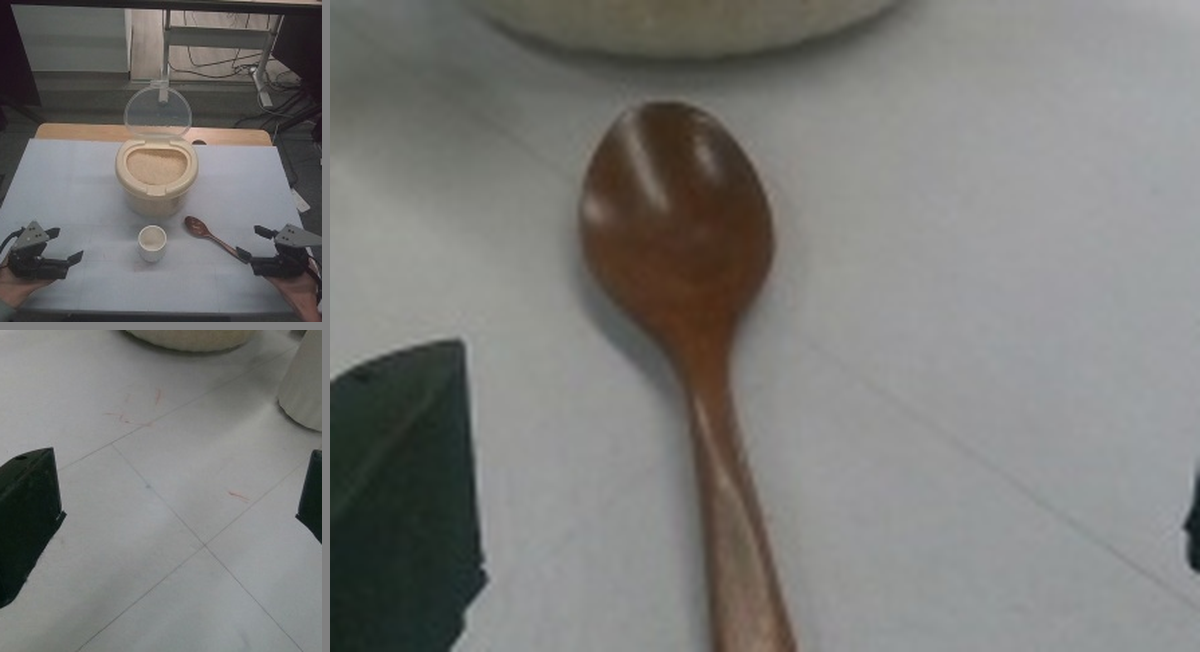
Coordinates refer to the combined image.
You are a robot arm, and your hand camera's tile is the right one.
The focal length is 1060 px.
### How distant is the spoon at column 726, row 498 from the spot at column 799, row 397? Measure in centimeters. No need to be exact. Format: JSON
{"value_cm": 3}

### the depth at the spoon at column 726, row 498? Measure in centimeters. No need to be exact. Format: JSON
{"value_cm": 19}

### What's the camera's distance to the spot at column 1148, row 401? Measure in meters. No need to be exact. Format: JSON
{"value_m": 0.21}

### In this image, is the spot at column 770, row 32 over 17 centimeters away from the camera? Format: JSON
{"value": true}

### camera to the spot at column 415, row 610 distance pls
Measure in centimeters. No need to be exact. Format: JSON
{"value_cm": 8}

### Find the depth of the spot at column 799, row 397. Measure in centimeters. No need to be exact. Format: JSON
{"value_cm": 21}

